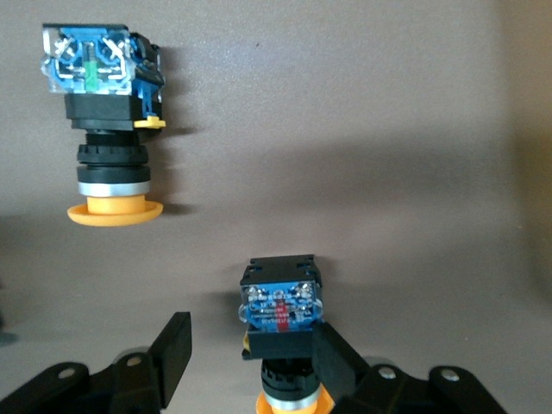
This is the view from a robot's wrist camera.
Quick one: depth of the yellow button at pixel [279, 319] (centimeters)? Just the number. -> 14.1
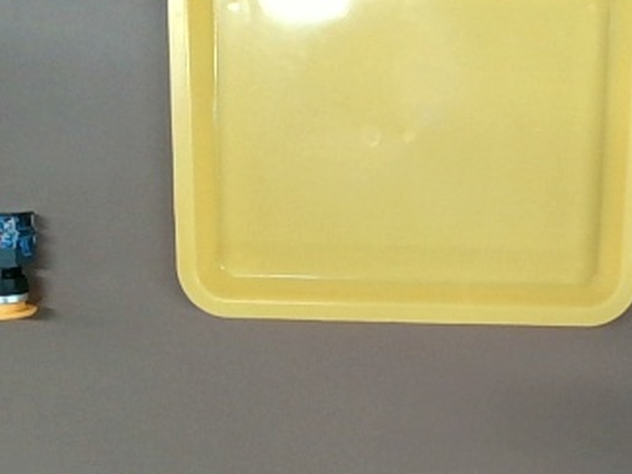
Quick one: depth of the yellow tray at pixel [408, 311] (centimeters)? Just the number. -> 54.4
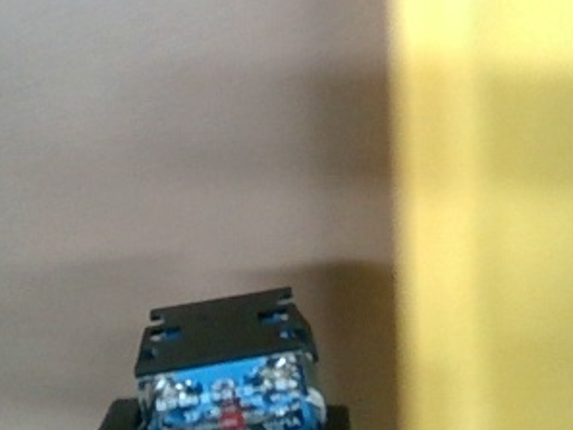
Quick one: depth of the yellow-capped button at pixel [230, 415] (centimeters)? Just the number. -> 14.1
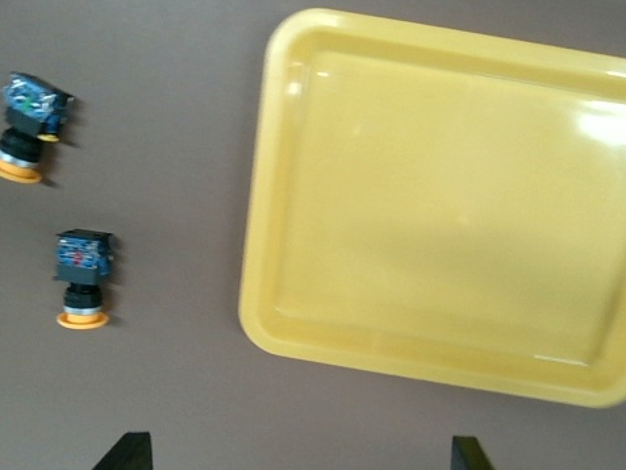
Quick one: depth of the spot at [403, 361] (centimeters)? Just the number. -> 41.1
